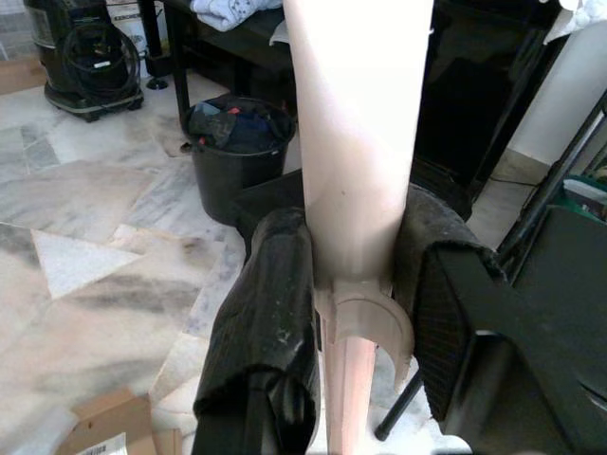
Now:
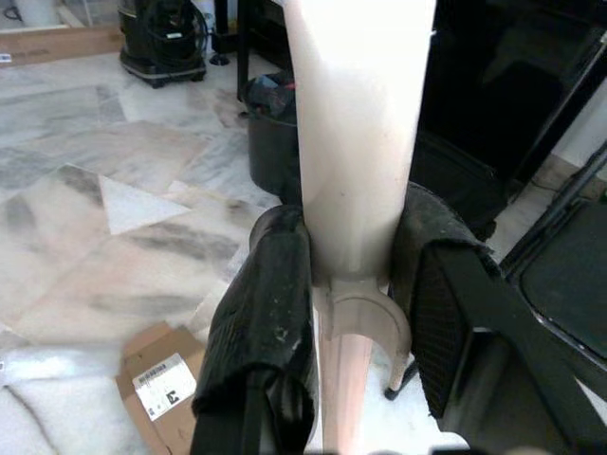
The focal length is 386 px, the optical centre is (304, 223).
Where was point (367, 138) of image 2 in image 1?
moved
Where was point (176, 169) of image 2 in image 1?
[121, 211]
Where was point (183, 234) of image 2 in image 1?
[136, 286]
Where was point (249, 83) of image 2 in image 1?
[190, 111]
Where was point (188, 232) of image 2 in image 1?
[141, 283]
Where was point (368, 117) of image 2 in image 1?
moved
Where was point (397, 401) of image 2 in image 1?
[388, 441]
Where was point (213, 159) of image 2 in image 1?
[161, 195]
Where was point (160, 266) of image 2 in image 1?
[113, 328]
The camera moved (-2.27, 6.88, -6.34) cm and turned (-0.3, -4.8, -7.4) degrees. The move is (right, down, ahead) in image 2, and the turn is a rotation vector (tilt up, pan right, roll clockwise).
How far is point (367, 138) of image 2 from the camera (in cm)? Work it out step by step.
In image 1: it moved, so can't triangulate
Depth ≈ 6.6 cm
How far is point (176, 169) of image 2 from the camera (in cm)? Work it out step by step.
In image 1: (121, 211)
Lens distortion: small
Corrected for the turn = (121, 211) rotated by (0.3, 4.8, 7.4) degrees = (162, 189)
Shift in y = 189 - 169 = 20 px
Pixels from centre = 189 - 223 = -34 px
Depth = (focal length × move down - pixels from centre × move ahead) / shift = (386 × 6.88 - (-34) × (-6.34)) / 20 = (2655.68 - 215.56) / 20 = 2440.12 / 20 = 122.0 cm
